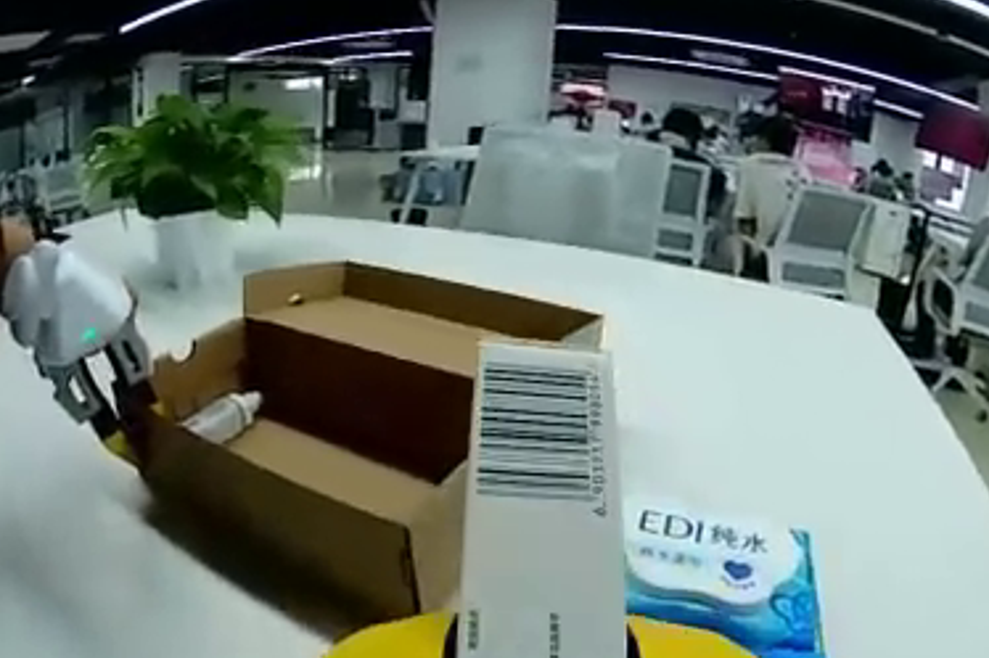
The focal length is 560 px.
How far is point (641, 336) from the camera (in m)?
0.72
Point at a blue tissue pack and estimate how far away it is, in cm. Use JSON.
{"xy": [731, 577], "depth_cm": 26.1}
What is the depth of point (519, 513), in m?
0.09
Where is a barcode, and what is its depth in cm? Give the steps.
Position in the image: (538, 445)
Endpoints: (480, 429), (591, 434)
Span in pixels = √((591 - 480)² + (434 - 429)²) = 111 px
Physical span ≈ 2.0 cm
Depth = focal length × physical span / span in pixels = 560 × 2.0 / 111 = 10.1 cm
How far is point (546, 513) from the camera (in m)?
0.09
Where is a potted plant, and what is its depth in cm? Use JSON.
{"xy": [197, 167], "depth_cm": 72.8}
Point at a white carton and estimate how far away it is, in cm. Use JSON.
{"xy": [543, 635], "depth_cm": 8.3}
